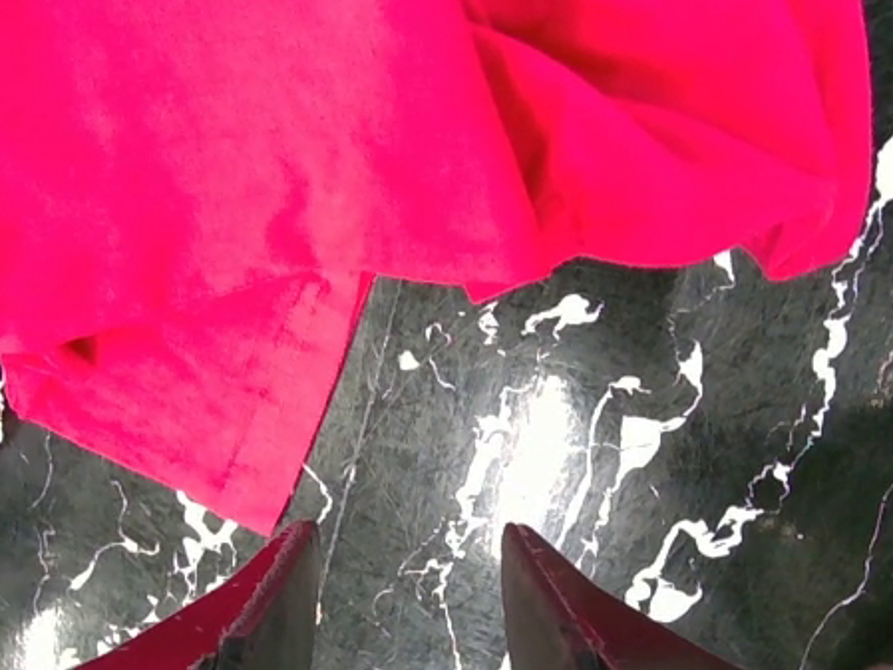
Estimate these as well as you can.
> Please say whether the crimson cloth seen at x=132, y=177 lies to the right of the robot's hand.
no
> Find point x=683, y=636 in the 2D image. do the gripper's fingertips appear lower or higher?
higher
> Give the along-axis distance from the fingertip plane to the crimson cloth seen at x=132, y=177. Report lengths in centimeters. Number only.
12.1
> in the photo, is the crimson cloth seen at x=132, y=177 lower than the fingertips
no
